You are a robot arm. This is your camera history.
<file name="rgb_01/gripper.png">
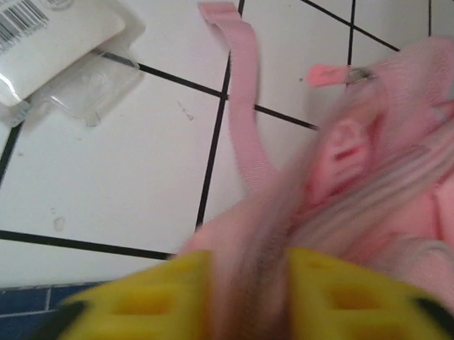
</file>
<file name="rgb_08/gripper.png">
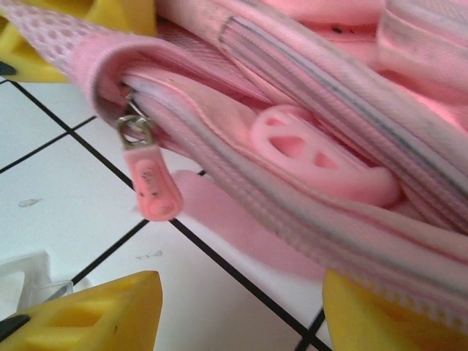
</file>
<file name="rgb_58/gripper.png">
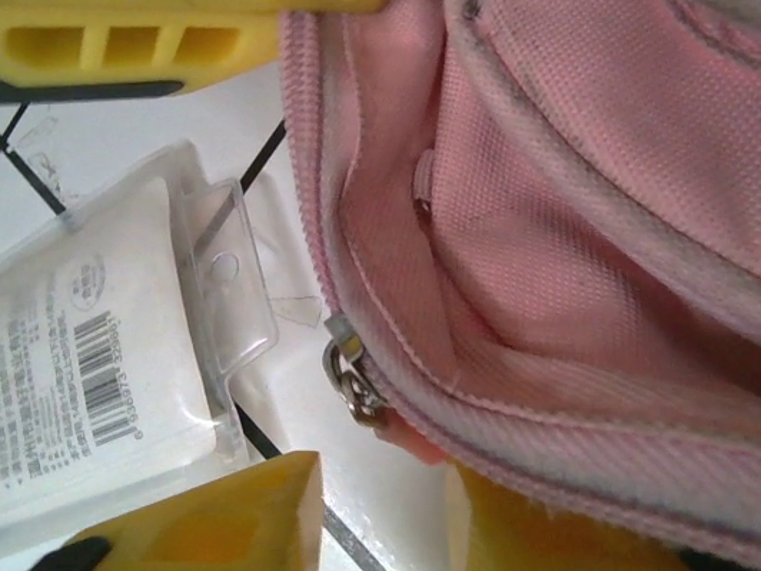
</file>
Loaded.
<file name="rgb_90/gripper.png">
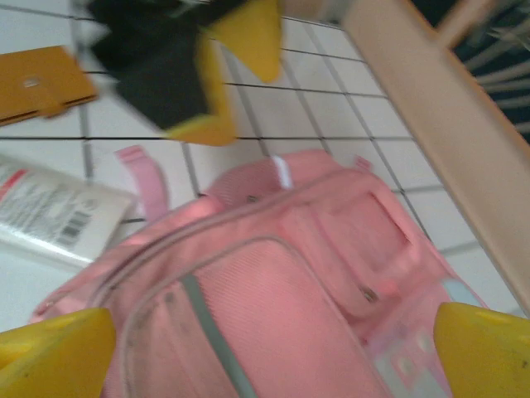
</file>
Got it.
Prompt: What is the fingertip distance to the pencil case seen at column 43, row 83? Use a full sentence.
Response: Distance from the claw tips to the pencil case seen at column 43, row 83 is estimated at 358mm.

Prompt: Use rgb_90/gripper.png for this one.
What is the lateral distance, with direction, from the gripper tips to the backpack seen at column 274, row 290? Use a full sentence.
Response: The side-to-side move that centers the gripper on the backpack seen at column 274, row 290 is 4mm to the right.

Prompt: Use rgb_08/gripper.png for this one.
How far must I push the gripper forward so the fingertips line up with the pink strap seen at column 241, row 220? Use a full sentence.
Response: Counting only the direction the gripper points, the pink strap seen at column 241, row 220 is ahead of the jaw tips by 65mm.

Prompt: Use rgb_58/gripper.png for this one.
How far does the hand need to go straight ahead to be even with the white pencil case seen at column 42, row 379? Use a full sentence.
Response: The along-axis distance from the fingertips to the white pencil case seen at column 42, row 379 works out to 54mm.

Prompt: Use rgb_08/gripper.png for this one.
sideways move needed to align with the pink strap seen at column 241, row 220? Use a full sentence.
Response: Taken left-right from the claw, the pink strap seen at column 241, row 220 is located 2mm to the right.

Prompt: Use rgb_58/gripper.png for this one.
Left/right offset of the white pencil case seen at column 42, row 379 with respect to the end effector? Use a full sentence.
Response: Measured sideways from the fingers, the position of the white pencil case seen at column 42, row 379 is 91mm to the left.

